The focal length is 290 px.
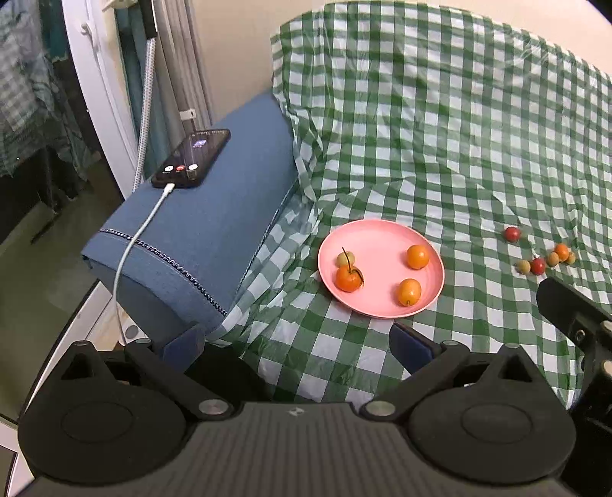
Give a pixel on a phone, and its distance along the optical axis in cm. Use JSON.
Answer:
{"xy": [191, 158], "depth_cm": 37.2}

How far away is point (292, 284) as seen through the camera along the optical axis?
1.331 feet

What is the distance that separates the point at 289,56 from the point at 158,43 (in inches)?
14.45

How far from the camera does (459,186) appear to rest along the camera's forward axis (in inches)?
21.94

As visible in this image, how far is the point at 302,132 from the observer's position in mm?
539

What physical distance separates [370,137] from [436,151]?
16.5cm

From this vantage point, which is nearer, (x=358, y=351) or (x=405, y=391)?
(x=405, y=391)

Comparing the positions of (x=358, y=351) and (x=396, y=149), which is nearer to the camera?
(x=358, y=351)

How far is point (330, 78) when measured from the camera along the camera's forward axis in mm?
594

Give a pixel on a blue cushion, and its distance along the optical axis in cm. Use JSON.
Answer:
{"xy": [199, 226], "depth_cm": 31.7}

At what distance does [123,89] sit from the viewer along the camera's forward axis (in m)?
0.746

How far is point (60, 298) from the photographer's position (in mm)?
822

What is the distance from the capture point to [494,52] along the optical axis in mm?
450

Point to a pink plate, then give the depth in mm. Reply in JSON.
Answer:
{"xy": [377, 239], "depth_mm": 471}

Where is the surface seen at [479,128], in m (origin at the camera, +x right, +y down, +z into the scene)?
(0.455, -0.316, 0.553)

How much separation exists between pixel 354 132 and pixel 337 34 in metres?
0.273

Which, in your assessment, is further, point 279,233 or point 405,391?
point 279,233

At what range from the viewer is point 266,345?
13.68 inches

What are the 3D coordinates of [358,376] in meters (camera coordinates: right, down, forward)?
(0.075, 0.150, 0.323)

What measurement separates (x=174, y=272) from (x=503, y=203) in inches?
26.33
